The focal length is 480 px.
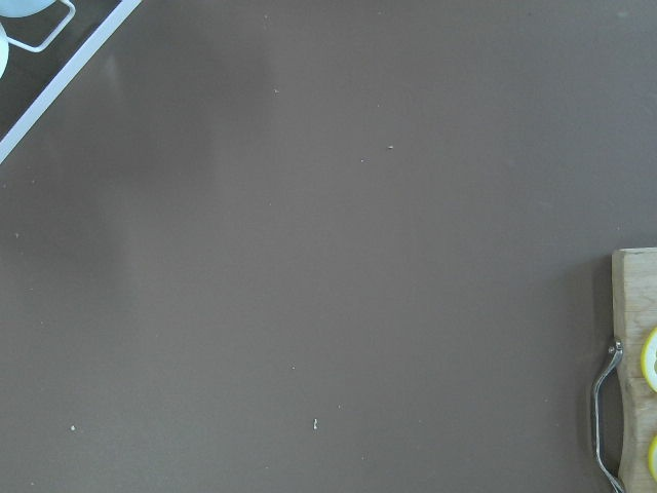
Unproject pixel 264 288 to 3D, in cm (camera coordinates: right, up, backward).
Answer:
(-4.6, -2.8, -33.9)

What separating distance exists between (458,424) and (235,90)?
28.1cm

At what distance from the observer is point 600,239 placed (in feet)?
1.056

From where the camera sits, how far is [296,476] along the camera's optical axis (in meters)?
0.345

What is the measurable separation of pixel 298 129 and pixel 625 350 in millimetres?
262

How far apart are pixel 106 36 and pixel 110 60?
1.6cm

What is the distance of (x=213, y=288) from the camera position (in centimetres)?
34.2

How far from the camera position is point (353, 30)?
32.6cm

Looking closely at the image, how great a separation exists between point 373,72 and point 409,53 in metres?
0.027

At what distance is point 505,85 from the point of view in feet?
1.053

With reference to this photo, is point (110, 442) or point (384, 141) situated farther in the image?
point (110, 442)

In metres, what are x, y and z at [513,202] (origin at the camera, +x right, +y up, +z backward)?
(0.126, 0.032, -0.325)

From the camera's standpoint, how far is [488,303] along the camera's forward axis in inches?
12.95

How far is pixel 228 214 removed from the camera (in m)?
0.338

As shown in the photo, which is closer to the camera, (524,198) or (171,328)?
(524,198)

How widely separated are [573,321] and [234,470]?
262 mm

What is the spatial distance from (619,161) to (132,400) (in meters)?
0.379

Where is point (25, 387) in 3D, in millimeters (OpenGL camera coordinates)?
(-227, -104, -356)

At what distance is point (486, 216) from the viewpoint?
32.6 centimetres

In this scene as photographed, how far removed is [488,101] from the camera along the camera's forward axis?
322mm

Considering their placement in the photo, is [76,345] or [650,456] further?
[76,345]
